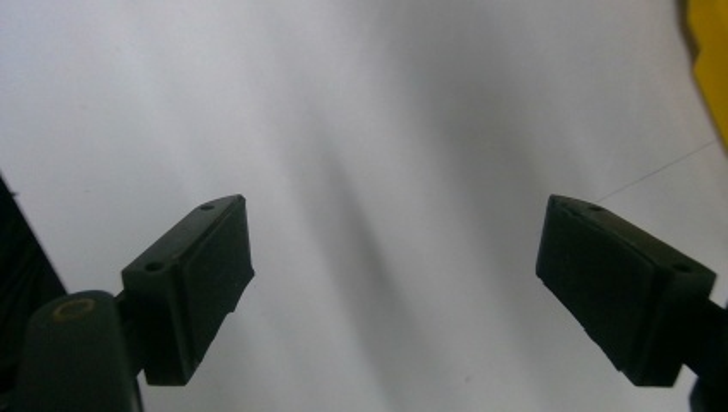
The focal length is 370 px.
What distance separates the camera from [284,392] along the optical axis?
180 millimetres

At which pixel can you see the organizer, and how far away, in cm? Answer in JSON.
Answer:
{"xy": [708, 59], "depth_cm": 17.5}

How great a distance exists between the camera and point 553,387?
191mm

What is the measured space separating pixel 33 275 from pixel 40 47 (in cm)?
17.0

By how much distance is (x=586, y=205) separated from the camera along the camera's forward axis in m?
0.09

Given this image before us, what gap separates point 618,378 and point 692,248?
77 mm

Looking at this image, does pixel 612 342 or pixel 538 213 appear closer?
pixel 612 342

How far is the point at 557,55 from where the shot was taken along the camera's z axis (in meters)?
0.18

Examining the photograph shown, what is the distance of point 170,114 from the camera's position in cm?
16.9

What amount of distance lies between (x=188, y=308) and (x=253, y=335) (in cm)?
11.8

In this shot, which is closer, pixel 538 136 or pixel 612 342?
pixel 612 342

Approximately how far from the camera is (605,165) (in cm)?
18.6

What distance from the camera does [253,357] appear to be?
7.01 inches

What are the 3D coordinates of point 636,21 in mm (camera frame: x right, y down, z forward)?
(135, -91, 183)

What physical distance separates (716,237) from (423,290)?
0.15m

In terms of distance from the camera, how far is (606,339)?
0.254 feet

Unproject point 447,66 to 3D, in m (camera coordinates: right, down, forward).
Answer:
(0.040, -0.067, 0.178)
